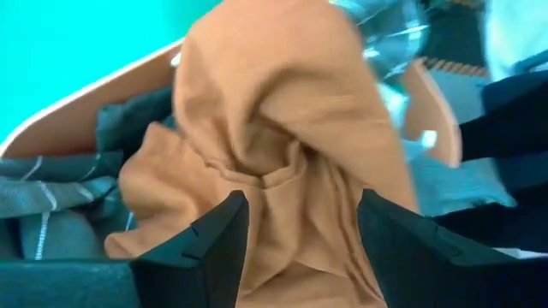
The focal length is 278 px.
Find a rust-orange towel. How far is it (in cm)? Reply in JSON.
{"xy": [266, 102], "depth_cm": 13.2}
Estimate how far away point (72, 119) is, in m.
0.162
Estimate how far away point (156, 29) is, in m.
0.282
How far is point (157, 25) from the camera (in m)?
0.282
